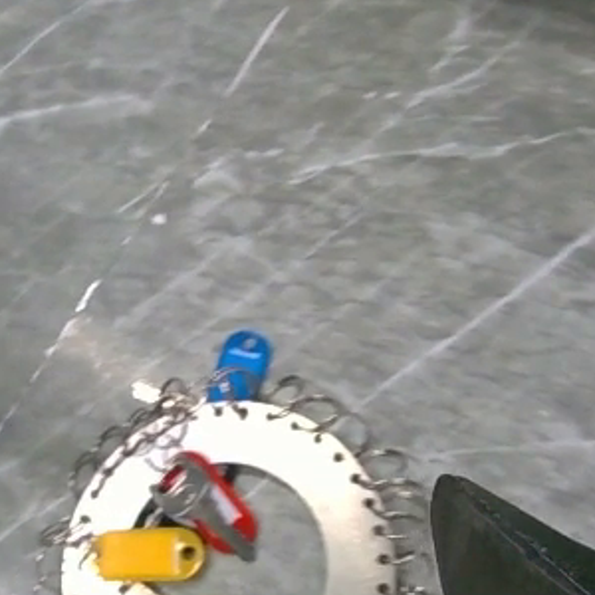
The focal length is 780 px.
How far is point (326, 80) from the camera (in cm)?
39.4
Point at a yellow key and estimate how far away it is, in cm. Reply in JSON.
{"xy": [141, 552], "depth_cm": 32.5}
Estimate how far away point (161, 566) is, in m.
0.323
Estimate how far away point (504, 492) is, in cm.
31.4
